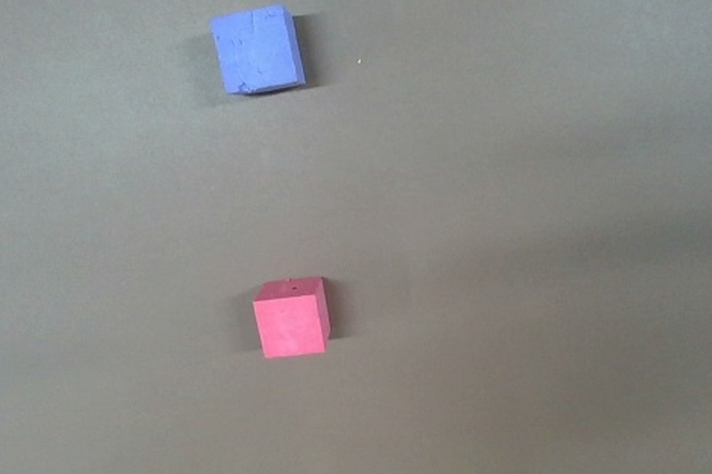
the pinkish-red block - width: 6.6 centimeters
depth of the pinkish-red block: 55.0 centimeters
